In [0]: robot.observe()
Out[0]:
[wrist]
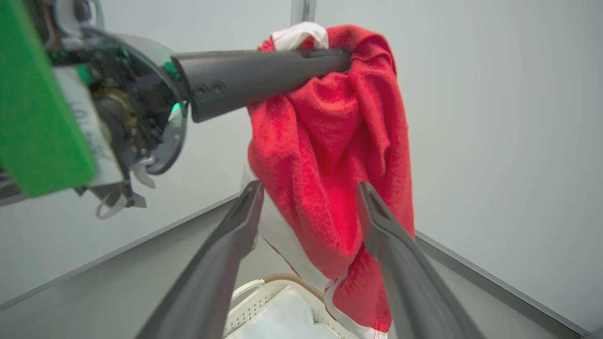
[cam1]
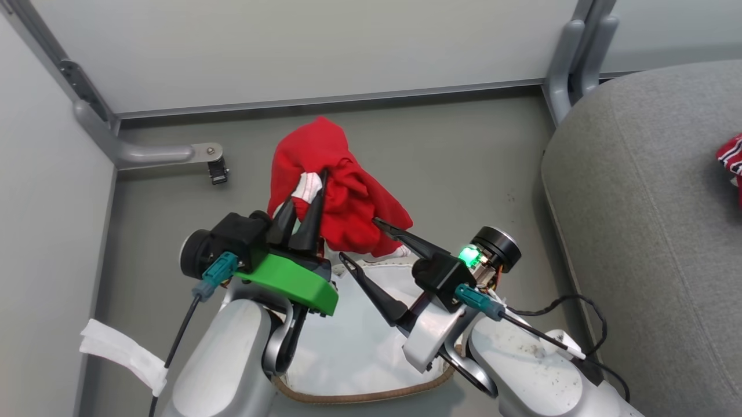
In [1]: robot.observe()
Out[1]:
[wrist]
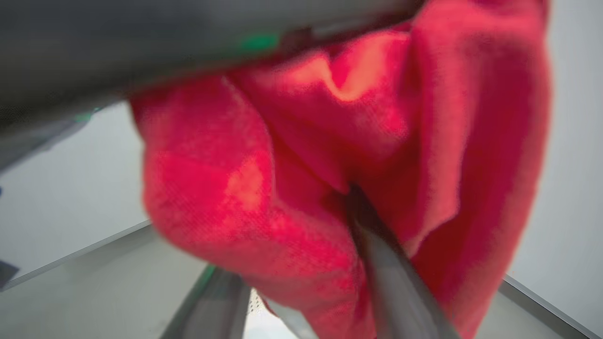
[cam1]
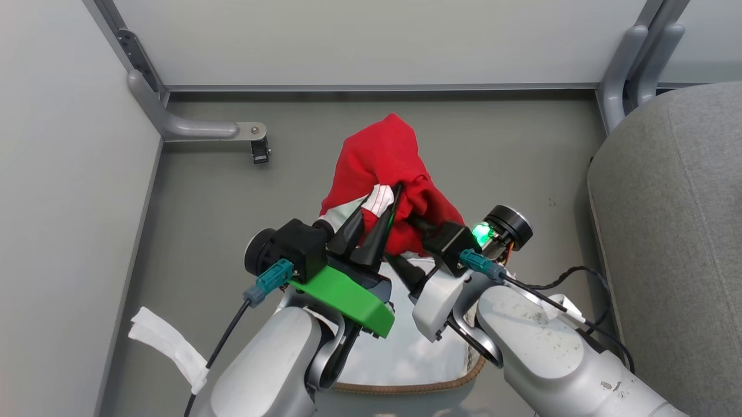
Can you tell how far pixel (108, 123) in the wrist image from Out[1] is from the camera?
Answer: About 41 centimetres.
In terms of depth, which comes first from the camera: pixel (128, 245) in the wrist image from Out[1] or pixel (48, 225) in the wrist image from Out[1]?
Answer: I'd say pixel (48, 225) in the wrist image from Out[1].
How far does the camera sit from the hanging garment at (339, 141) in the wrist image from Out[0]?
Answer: Roughly 13 centimetres from the viewpoint.
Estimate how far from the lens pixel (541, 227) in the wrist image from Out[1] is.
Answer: About 45 centimetres from the camera.
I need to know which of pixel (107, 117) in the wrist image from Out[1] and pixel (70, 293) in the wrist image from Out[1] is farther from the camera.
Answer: Probably pixel (70, 293) in the wrist image from Out[1].
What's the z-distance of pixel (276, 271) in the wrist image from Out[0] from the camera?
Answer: Somewhere near 61 centimetres.
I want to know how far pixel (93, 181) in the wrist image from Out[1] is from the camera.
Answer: Looks like 44 centimetres.
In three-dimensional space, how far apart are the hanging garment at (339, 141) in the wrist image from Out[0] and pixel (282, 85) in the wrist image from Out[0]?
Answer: Roughly 4 centimetres.
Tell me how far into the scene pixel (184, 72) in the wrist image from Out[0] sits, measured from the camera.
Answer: The depth is 8 centimetres.
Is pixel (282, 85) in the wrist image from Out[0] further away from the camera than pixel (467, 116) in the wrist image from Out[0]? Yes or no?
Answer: no
